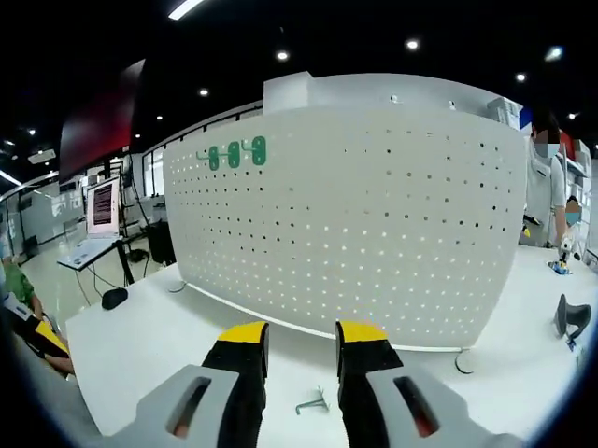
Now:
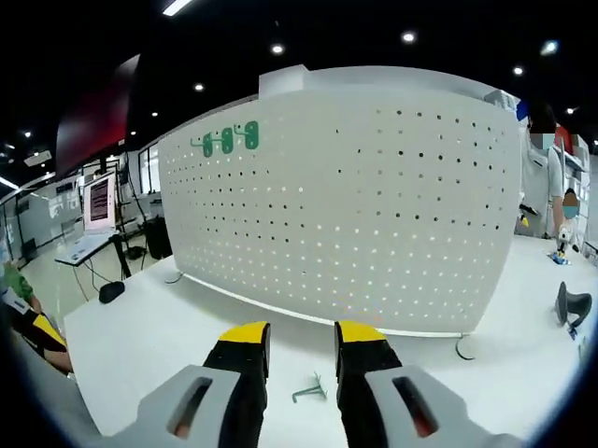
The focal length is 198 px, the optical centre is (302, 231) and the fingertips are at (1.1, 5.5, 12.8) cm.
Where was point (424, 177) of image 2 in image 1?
[431, 199]
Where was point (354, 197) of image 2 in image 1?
[361, 217]
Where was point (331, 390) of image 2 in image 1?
[333, 402]
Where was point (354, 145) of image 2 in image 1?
[361, 165]
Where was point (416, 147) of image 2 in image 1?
[423, 167]
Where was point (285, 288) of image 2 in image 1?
[290, 303]
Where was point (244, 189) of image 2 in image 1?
[251, 204]
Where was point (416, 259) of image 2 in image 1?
[419, 279]
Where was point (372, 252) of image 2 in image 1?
[377, 271]
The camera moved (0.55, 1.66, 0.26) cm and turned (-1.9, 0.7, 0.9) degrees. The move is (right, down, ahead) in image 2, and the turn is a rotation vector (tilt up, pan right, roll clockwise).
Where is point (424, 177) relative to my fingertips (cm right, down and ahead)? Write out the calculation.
Same point in image 1: (431, 199)
Lens distortion: too large to triangulate
Depth ≈ 19.6 cm
Right of the camera ≈ 14.5 cm
Down from the camera ≈ -6.3 cm
From the fingertips = (right, down, depth) - fingertips = (14.5, -6.3, 19.6) - (1.1, 5.5, 12.8) = (13.4, -11.8, 6.8) cm
If I closed now, would that point be between the fingertips? no
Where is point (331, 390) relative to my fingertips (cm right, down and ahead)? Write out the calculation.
Same point in image 1: (333, 402)
Lens distortion: too large to triangulate
Depth ≈ 19.2 cm
Right of the camera ≈ 3.7 cm
Down from the camera ≈ 20.7 cm
From the fingertips = (right, down, depth) - fingertips = (3.7, 20.7, 19.2) - (1.1, 5.5, 12.8) = (2.6, 15.2, 6.4) cm
If I closed now, would that point be between the fingertips? no
